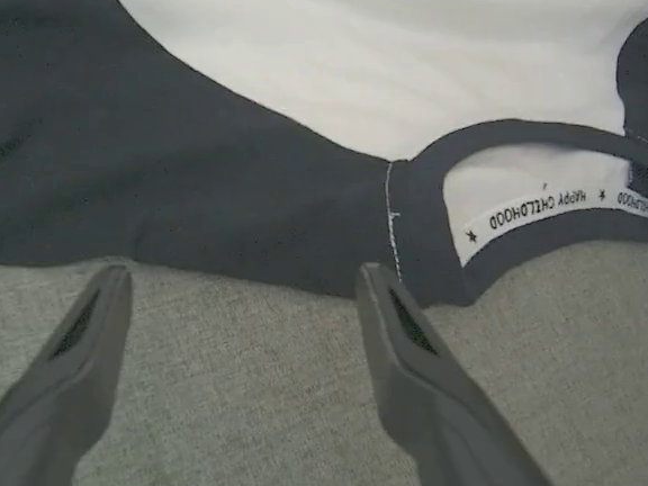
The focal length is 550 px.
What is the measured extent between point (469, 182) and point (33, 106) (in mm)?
166

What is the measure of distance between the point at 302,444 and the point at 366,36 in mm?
171

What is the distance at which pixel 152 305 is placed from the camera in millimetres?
163

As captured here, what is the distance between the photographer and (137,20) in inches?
7.65

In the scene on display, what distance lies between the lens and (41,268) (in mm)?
155

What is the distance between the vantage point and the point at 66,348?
7.9cm

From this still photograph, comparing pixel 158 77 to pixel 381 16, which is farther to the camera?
pixel 381 16

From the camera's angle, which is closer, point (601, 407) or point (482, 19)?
point (601, 407)

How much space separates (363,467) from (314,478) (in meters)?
0.016

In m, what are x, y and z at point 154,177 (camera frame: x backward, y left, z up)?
(-0.173, 0.054, 0.021)

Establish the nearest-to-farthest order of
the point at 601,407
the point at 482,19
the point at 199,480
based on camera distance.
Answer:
the point at 199,480 → the point at 601,407 → the point at 482,19

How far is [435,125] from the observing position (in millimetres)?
239

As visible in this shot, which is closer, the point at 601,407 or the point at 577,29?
the point at 601,407

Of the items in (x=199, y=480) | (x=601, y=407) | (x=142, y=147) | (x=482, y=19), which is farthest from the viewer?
(x=482, y=19)

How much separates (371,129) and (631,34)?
0.625 feet

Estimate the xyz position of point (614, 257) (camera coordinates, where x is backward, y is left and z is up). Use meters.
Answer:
(-0.254, -0.124, -0.006)

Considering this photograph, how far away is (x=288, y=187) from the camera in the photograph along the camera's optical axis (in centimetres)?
19.2

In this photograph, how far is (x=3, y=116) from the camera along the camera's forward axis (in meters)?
0.158

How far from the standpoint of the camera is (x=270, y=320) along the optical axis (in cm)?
17.6

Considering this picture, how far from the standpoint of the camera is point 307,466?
164mm

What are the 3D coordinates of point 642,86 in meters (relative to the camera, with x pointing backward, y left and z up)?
(-0.315, -0.173, 0.086)

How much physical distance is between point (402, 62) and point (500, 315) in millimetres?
115

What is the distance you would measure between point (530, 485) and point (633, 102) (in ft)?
0.965
